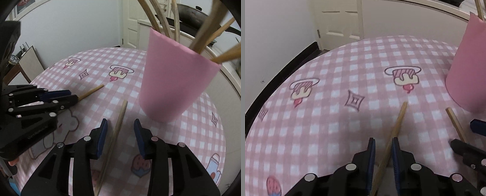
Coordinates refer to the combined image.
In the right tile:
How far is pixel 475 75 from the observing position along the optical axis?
10.7 cm

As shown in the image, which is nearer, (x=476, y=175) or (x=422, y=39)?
(x=476, y=175)

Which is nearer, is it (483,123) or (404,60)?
(483,123)

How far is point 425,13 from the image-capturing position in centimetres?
30.5

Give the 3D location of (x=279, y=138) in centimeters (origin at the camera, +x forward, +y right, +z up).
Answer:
(14.2, -11.2, -4.9)

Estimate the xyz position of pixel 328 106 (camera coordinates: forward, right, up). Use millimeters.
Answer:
(164, -46, -10)

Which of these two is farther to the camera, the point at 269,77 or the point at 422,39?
the point at 269,77

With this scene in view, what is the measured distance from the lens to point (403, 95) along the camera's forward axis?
0.162 meters

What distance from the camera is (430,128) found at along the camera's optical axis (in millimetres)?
132

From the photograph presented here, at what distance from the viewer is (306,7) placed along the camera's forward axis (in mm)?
1129

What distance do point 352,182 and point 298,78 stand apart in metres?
0.190

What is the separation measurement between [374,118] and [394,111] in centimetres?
2.5

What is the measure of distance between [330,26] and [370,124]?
135.3 cm

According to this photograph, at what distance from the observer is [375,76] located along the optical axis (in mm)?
186

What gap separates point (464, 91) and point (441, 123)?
5.0 centimetres

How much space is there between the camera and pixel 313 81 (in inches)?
7.67

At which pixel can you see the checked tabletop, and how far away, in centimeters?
[330, 95], 17.4 centimeters

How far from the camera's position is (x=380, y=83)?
7.01 inches
